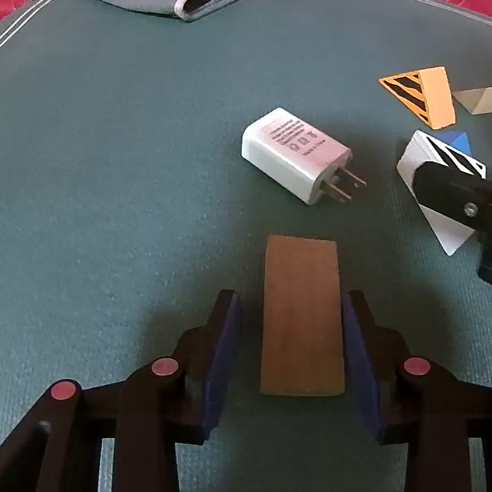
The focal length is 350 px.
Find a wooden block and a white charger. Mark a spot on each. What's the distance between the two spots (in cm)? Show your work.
Wooden block: at (302, 323), depth ~ 11.6 cm
White charger: at (306, 160), depth ~ 15.1 cm
Gap in the image plane ~ 6.0 cm
Depth gap = 15.1 - 11.6 = 3.5 cm
Distance = sqrt(gap in the image plane**2 + depth gap**2) = sqrt(6.0**2 + 3.5**2) = 6.9 cm
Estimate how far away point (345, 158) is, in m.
0.162
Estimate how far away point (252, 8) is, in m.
0.291
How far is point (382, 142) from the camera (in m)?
0.201
